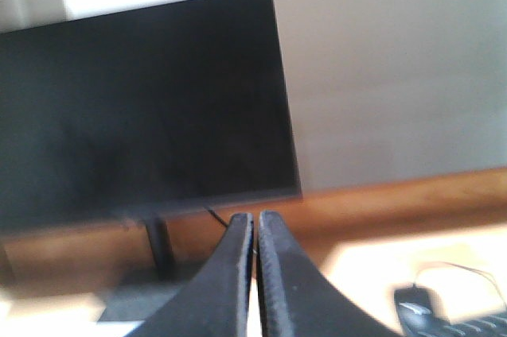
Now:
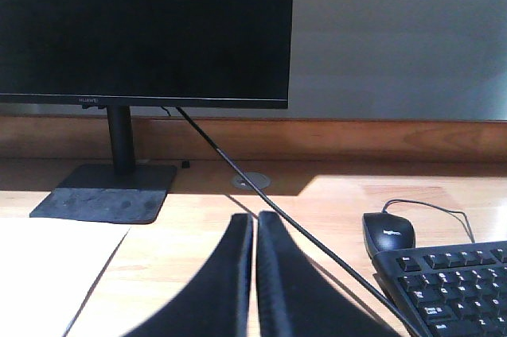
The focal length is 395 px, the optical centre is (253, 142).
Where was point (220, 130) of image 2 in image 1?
hidden
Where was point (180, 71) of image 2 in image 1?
[202, 183]
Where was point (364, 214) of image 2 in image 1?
[394, 289]
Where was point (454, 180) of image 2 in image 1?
[480, 232]
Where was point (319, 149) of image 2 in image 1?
[344, 219]
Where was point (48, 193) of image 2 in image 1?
[103, 306]
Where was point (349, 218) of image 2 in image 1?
[381, 294]
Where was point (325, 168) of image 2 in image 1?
[353, 237]
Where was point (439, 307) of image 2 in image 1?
out of view
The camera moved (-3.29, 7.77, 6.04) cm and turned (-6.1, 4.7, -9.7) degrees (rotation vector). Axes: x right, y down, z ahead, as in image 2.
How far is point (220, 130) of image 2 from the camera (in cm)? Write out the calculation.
Same point in image 1: hidden, so can't triangulate
Depth: about 74.7 cm
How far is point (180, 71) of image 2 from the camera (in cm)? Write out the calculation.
Same point in image 1: (202, 183)
Lens distortion: small
Corrected for the turn = (202, 183) rotated by (6.1, -4.7, 9.7) degrees = (166, 129)
Disparity in y = 129 - 71 = 58 px
Pixels from centre = 129 - 142 = -13 px
Depth = (focal length * move down - pixels from centre * move ahead) / disparity = (395 * 7.77 - (-13) * 6.04) / 58 = (3069.15 - (-78.52)) / 58 = 3147.67 / 58 = 54.3 cm
